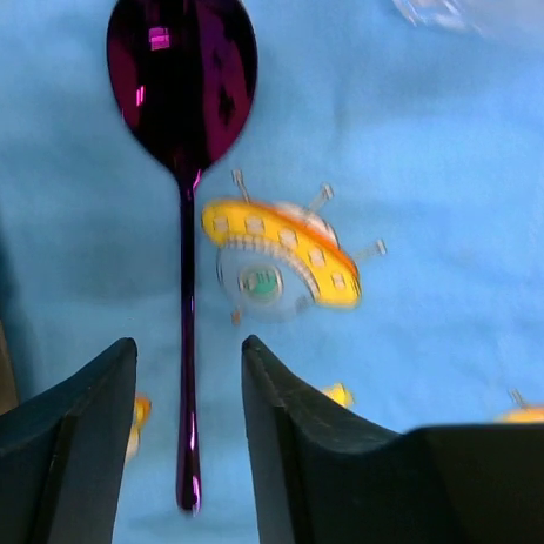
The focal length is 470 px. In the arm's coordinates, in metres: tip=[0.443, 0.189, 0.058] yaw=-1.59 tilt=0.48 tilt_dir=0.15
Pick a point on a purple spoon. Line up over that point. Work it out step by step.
Purple spoon: pixel (182, 55)
Going straight down, the gripper lands at: (195, 314)
Gap right in the image ≈ -0.002 m
Gap up in the image ≈ 0.084 m
Image right, in the arm's axes = (cos(yaw), sin(yaw)) = (cos(-1.59), sin(-1.59)) = (-0.019, -1.000)
Image up, in the arm's axes = (-sin(yaw), cos(yaw)) = (1.000, -0.019)
Move = gap right * image right + gap up * image up = -0.002 * (-0.019, -1.000) + 0.084 * (1.000, -0.019) = (0.084, 0.000) m
New position = tip + move = (0.443, 0.189) + (0.084, 0.000) = (0.527, 0.189) m
Length of the move = sqrt(0.084^2 + 0.000^2) = 0.084 m
Lined up before moving (within 0.02 m)? 0.084 >= 0.02, so no
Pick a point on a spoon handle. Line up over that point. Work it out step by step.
Spoon handle: pixel (187, 470)
Going straight down, the gripper lands at: (195, 314)
Gap right in the image ≈ -0.006 m
Gap up in the image ≈ -0.079 m
Image right, in the arm's axes = (cos(yaw), sin(yaw)) = (cos(-1.59), sin(-1.59)) = (-0.019, -1.000)
Image up, in the arm's axes = (-sin(yaw), cos(yaw)) = (1.000, -0.019)
Move = gap right * image right + gap up * image up = -0.006 * (-0.019, -1.000) + (-0.079) * (1.000, -0.019) = (-0.079, 0.008) m
New position = tip + move = (0.443, 0.189) + (-0.079, 0.008) = (0.364, 0.197) m
Length of the move = sqrt((-0.079)^2 + 0.008^2) = 0.079 m
Lined up before moving (within 0.02 m)? 0.079 >= 0.02, so no
